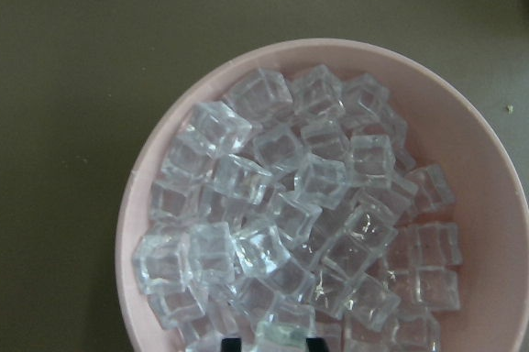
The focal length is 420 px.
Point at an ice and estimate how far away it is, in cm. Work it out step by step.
Pixel: (260, 251)
Opposite edges: (248, 225), (270, 271)
Size in the image = sqrt((270 - 248)**2 + (271 - 225)**2) = 51 px
Physical size ~ 2.7 cm
Distance from the camera = focal length * physical size / size in the image = 420 * 2.7 / 51 = 22.2 cm
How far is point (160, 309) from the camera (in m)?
0.215
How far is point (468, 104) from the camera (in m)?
0.212
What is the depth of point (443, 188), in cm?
25.1
